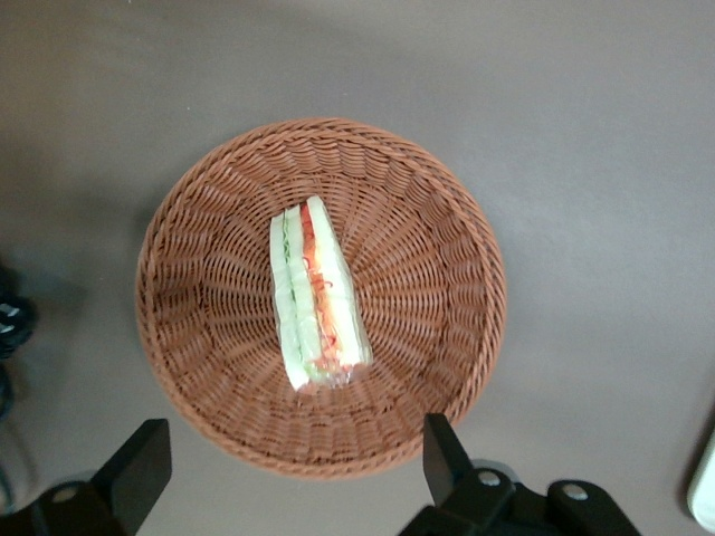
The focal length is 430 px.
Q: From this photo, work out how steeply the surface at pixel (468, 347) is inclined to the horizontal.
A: about 65°
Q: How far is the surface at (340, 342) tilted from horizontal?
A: about 39°
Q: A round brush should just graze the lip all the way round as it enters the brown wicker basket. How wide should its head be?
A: about 27 cm
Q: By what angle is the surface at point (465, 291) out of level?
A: about 63°
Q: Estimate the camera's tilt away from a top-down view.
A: about 9°
